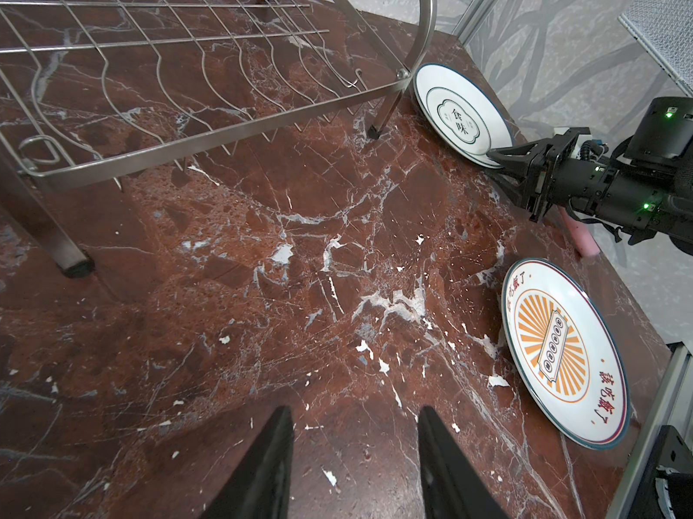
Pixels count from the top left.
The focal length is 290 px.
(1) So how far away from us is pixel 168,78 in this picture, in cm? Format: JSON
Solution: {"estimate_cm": 28.1}
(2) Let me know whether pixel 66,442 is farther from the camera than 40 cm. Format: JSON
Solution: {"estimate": false}
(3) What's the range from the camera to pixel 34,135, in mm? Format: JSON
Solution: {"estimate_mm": 215}
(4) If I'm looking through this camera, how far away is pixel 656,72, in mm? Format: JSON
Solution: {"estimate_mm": 446}
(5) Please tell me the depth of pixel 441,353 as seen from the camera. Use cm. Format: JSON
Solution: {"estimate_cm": 27.7}
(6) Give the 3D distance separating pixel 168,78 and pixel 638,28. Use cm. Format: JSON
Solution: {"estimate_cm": 59.4}
